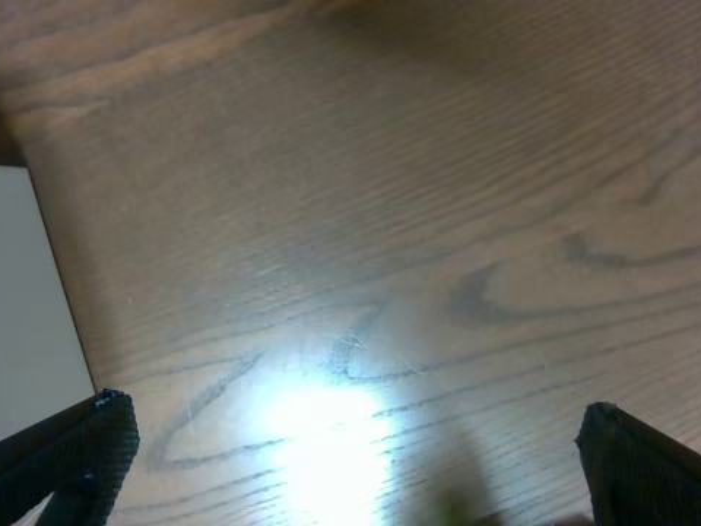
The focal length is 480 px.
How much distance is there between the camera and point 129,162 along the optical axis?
29.5 cm

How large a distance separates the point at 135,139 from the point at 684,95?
33.8cm

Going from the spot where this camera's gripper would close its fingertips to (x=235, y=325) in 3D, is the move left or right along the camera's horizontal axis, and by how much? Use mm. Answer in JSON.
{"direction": "left", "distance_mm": 75}

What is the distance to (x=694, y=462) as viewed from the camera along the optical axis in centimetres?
6.8

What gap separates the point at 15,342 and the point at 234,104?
181 mm

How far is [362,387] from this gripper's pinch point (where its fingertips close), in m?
0.223

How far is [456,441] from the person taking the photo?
1.040 feet

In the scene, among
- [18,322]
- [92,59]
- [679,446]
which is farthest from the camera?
[92,59]

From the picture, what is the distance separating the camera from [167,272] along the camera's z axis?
303 mm

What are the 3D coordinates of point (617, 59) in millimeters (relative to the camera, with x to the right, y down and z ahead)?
(161, -123, 283)

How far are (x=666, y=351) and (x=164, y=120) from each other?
353mm

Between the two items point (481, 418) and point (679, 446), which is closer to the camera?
point (679, 446)

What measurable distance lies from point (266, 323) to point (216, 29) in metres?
0.183

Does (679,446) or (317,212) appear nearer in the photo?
(679,446)

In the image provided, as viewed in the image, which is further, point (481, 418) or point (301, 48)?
point (481, 418)

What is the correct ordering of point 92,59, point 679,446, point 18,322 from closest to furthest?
point 679,446 < point 18,322 < point 92,59

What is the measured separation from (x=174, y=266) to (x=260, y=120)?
0.107 metres

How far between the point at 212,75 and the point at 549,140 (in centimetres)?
21.0

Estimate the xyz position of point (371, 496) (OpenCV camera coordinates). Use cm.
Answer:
(1.4, 15.9, 32.3)

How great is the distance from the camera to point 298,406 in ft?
1.033

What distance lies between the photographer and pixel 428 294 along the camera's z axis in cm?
30.4

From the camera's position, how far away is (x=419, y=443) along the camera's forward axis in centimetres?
31.7

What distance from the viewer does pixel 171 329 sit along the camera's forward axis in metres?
0.309

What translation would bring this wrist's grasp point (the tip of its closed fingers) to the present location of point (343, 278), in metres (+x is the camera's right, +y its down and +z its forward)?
(-0.005, -0.025, 0.208)

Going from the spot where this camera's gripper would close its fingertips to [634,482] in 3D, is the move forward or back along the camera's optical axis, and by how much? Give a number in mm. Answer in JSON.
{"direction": "back", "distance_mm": 17}

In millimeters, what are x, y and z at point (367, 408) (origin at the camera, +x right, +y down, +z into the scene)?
(11, 96, 314)

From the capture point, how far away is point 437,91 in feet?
0.940
